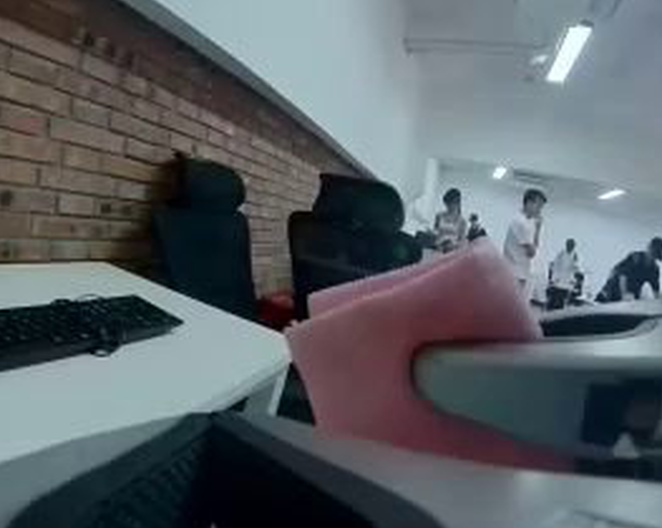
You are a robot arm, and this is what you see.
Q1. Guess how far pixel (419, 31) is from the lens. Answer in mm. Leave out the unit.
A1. 3610

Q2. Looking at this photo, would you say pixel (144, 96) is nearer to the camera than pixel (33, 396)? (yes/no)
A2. No

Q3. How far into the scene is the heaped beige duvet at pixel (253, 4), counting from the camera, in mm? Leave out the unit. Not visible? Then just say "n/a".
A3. n/a

